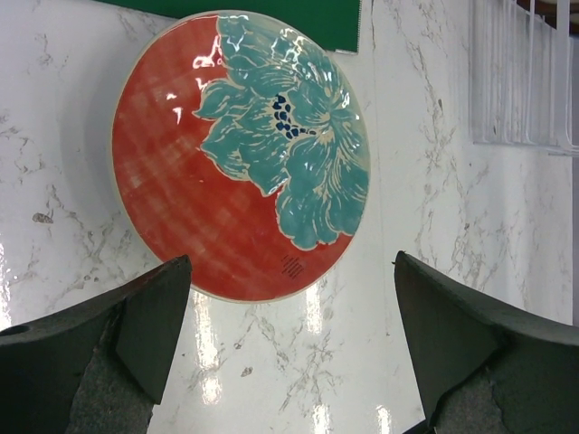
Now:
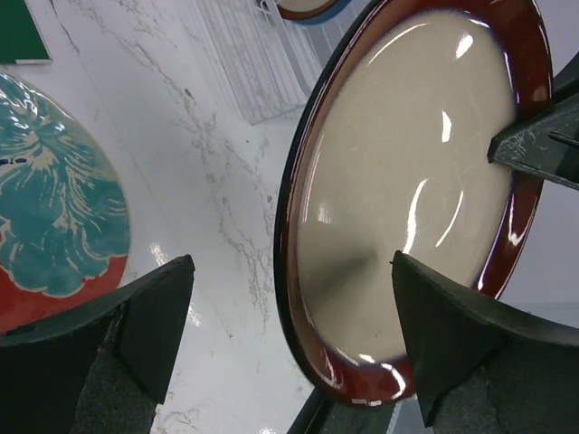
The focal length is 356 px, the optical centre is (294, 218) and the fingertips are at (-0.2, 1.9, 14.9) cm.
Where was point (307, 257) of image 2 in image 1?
out of view
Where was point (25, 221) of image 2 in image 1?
[298, 181]
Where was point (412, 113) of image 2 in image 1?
out of view
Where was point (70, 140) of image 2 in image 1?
[349, 127]
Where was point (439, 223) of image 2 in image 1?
out of view
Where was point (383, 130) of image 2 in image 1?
out of view
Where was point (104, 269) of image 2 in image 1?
[333, 240]
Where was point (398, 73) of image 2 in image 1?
out of view
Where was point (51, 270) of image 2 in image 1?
[300, 225]
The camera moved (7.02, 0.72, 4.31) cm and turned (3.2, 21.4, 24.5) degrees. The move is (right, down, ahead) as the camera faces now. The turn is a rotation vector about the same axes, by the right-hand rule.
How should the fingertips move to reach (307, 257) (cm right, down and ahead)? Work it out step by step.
Same point in image 1: out of view, so can't triangulate
Estimated depth ≈ 13.4 cm
Right of the camera = (x − centre x) × depth / focal length = (307 − 294) × 13.4 / 356 = 0.5 cm
Down from the camera = (y − centre y) × depth / focal length = (257 − 218) × 13.4 / 356 = 1.5 cm
Offset = (right, down, depth) − fingertips = (0.5, 1.5, 13.4) − (-0.2, 1.9, 14.9) = (0.7, -0.4, -1.5) cm
Between the fingers? maybe
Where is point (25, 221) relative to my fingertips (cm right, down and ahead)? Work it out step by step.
Same point in image 1: (298, 181)
Lens distortion: small
Without the rotation = (298, 181) rotated by (-3.2, -21.4, -24.5) degrees = (151, 230)
Parallax in x = 151 − 25 = 126 px
Pixels from centre = 151 − 294 = -143 px
Depth = (focal length × move right − pixels from centre × move ahead) / parallax = (356 × 7.02 − (-143) × 4.31) / 126 = (2499.12 − (-616.33)) / 126 = 3115.45 / 126 = 24.7 cm
Right of the camera ≈ -18.9 cm
Down from the camera ≈ 0.3 cm
Offset = (right, down, depth) − fingertips = (-18.9, 0.3, 24.7) − (-0.2, 1.9, 14.9) = (-18.7, -1.6, 9.8) cm
Between the fingers? no
